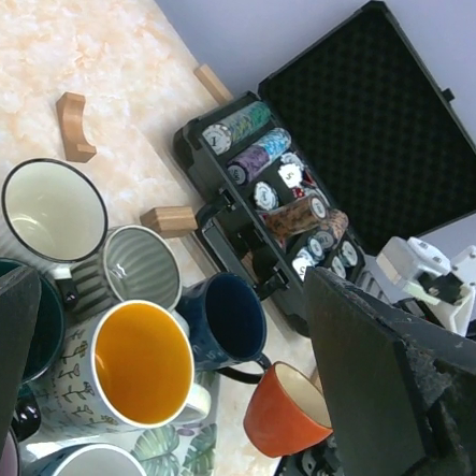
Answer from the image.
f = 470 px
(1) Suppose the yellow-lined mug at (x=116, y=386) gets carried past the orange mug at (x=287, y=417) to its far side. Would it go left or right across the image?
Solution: Right.
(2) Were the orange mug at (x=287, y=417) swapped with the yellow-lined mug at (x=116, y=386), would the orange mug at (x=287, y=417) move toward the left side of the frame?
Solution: Yes.
